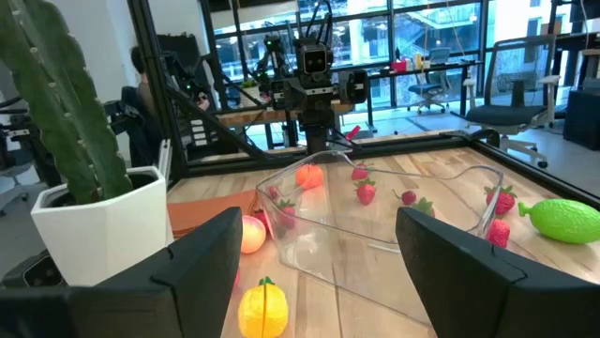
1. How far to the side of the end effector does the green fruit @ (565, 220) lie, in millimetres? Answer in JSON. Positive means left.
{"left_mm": -304}
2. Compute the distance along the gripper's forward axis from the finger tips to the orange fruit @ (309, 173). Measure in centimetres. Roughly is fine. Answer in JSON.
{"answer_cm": 38}
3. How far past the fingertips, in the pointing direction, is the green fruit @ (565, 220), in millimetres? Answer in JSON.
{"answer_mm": 218}
